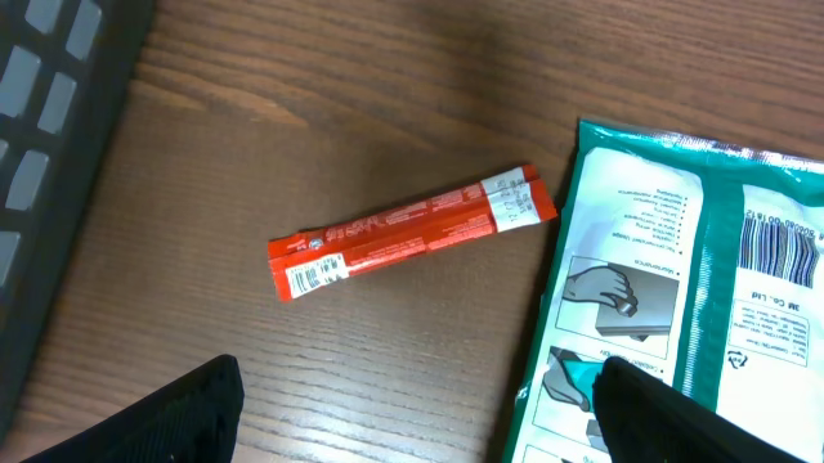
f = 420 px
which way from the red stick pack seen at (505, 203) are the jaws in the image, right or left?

left

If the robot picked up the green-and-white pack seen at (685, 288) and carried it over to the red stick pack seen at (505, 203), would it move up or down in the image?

up

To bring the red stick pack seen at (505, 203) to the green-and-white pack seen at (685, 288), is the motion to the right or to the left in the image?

right

